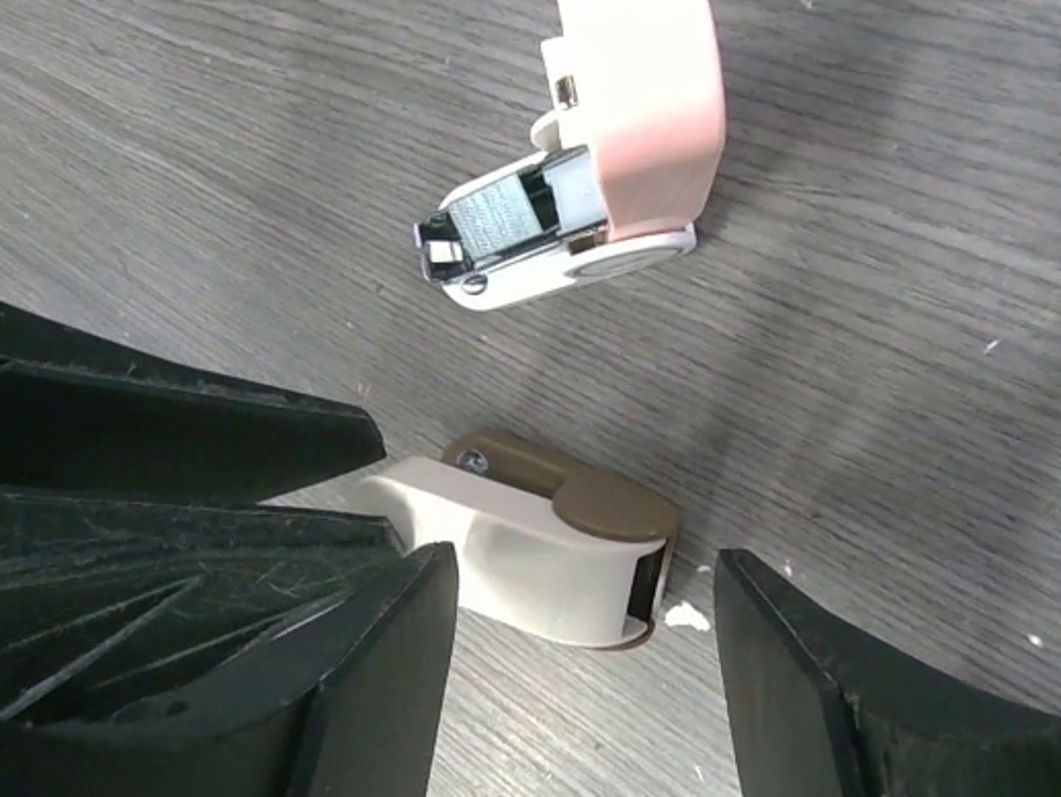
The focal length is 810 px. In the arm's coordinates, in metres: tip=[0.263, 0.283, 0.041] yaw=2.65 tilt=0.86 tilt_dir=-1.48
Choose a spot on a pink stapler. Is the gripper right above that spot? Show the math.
Pink stapler: at (609, 197)
Going straight down, the gripper lands at: (586, 563)
Gap right in the image ≈ 0.023 m
Gap up in the image ≈ 0.060 m
Image right, in the arm's axes = (cos(yaw), sin(yaw)) = (cos(2.65), sin(2.65)) = (-0.882, 0.472)
Image up, in the arm's axes = (-sin(yaw), cos(yaw)) = (-0.472, -0.882)
Move = gap right × image right + gap up × image up = 0.023 × (-0.882, 0.472) + 0.060 × (-0.472, -0.882) = (-0.049, -0.042) m
Goal = tip + move = (0.263, 0.283) + (-0.049, -0.042) = (0.214, 0.241) m
Length of the move = √((-0.049)² + (-0.042)²) = 0.065 m
Lined up (within 0.02 m)? 0.065 ≥ 0.02, so no
